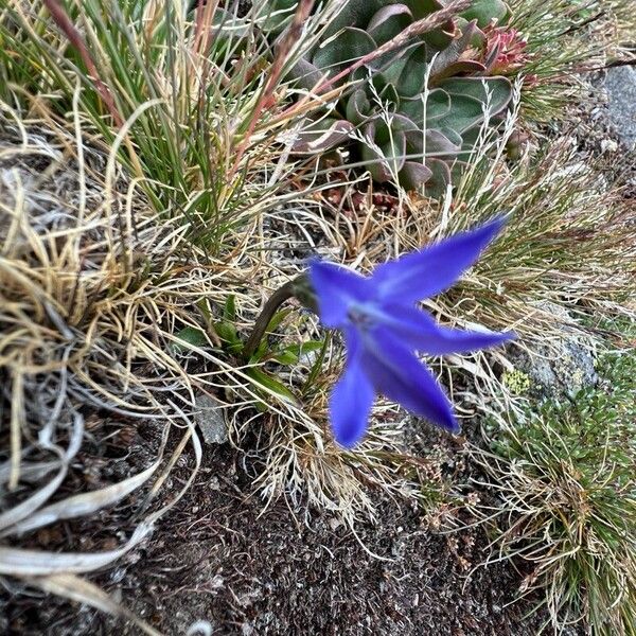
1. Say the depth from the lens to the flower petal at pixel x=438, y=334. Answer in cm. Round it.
12
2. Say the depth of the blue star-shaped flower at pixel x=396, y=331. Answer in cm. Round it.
12
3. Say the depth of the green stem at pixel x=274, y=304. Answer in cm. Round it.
15
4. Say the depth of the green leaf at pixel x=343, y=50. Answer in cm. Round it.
21
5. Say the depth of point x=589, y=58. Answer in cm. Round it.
29
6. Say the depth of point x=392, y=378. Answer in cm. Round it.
12
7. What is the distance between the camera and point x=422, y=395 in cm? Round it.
12
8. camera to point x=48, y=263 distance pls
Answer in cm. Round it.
14
